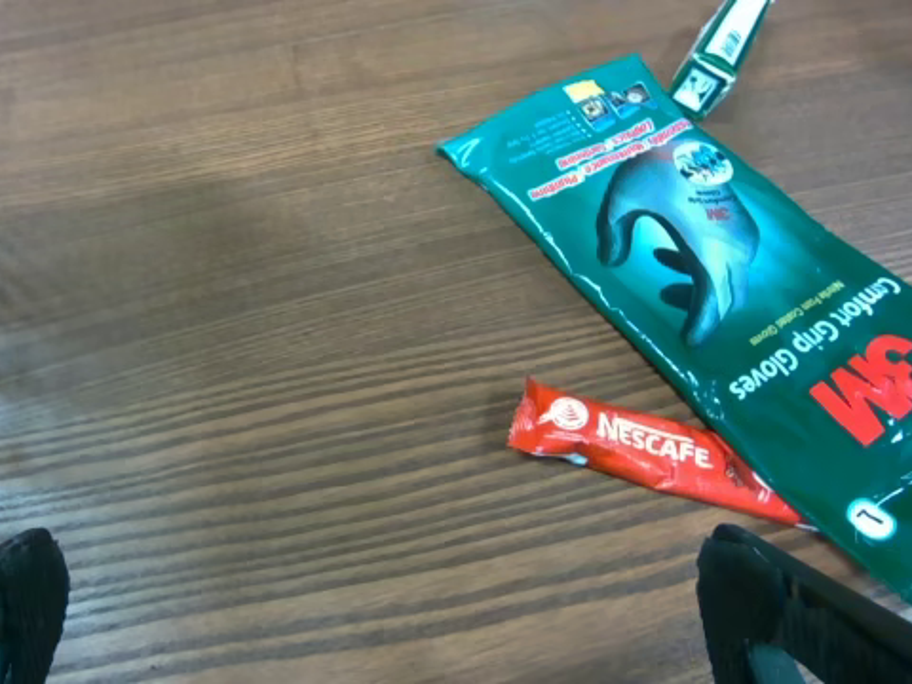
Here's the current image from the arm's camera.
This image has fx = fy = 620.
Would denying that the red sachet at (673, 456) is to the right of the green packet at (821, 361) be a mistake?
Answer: No
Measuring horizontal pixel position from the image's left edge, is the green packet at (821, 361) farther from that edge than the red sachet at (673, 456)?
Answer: Yes
